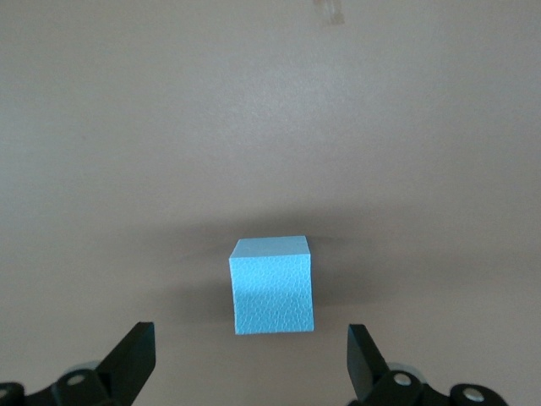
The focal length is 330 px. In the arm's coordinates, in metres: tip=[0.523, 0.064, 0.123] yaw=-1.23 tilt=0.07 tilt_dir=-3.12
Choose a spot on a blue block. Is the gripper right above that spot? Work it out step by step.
Blue block: pixel (271, 279)
Spot straight below the gripper: (258, 292)
Offset right in the picture ≈ 0.008 m
Offset up in the picture ≈ 0.009 m
Picture right, in the arm's axes = (cos(yaw), sin(yaw)) = (cos(-1.23), sin(-1.23)) = (0.334, -0.942)
Picture up, in the arm's axes = (-sin(yaw), cos(yaw)) = (0.942, 0.334)
Move = offset right × picture right + offset up × picture up = 0.008 × (0.334, -0.942) + 0.009 × (0.942, 0.334) = (0.011, -0.005) m
Goal = tip + move = (0.523, 0.064) + (0.011, -0.005) = (0.534, 0.059) m
Distance to move = √(0.011² + (-0.005)²) = 0.012 m
Lined up (within 0.02 m)? 0.012 < 0.02, so yes
